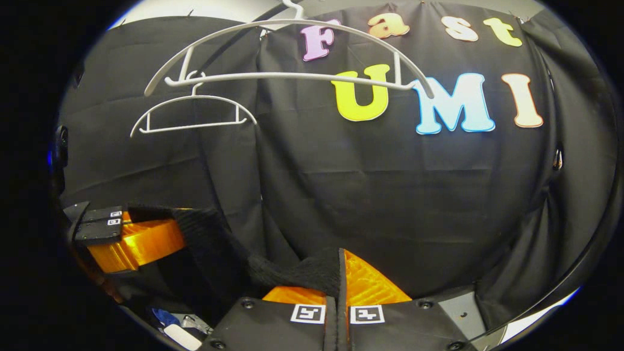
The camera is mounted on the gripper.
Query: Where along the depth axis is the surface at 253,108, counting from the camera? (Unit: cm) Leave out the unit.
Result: 109.1
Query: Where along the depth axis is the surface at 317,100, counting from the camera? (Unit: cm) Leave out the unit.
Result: 91.4
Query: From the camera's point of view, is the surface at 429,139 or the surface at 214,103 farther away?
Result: surface at 214,103
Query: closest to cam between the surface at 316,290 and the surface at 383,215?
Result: surface at 316,290
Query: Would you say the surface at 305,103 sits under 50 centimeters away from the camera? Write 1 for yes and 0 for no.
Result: 0
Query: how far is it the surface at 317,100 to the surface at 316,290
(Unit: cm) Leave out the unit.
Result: 96.6
